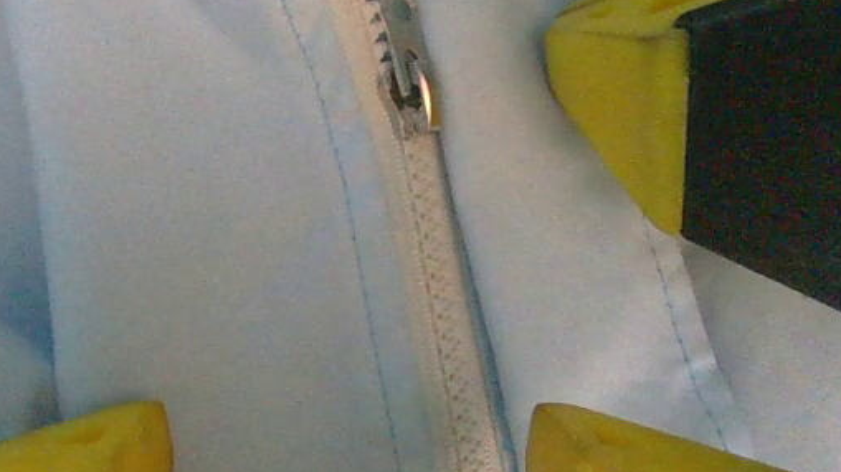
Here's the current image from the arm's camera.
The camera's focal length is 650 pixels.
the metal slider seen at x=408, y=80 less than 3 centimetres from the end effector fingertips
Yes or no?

no

